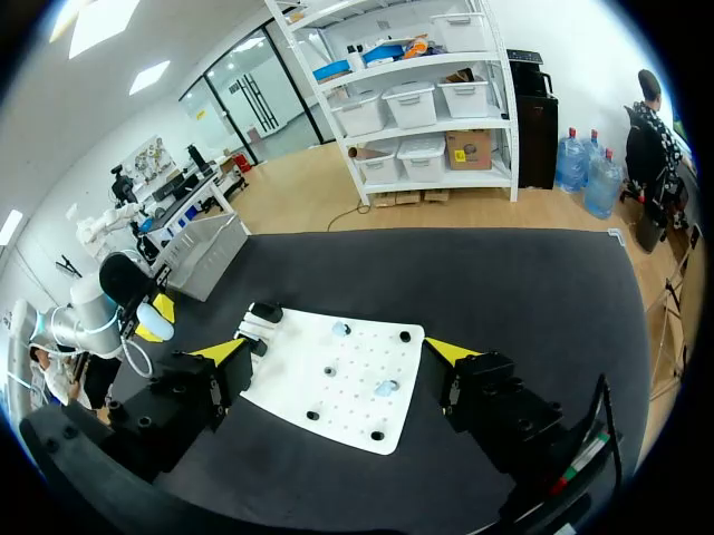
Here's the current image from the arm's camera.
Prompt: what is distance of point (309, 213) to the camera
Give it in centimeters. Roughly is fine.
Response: 211 centimeters.

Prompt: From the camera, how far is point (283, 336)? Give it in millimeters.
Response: 332 millimeters.

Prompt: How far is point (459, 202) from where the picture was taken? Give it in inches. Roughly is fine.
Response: 58 inches.

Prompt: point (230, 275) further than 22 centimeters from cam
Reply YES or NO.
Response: YES.

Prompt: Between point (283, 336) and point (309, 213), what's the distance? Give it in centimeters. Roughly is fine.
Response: 187 centimeters.

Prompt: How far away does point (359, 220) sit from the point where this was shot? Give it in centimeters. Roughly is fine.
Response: 176 centimeters.

